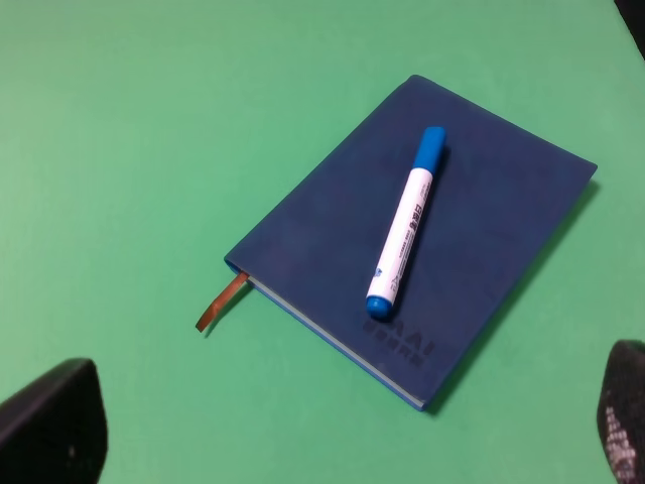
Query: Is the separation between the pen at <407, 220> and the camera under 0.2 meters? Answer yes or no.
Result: No.
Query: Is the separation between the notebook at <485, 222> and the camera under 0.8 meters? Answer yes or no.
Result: Yes.
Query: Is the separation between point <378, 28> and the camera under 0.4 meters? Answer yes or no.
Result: No.
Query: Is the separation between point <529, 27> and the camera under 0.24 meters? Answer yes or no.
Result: No.
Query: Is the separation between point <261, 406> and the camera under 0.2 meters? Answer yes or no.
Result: No.
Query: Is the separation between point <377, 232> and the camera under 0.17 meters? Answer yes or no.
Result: No.
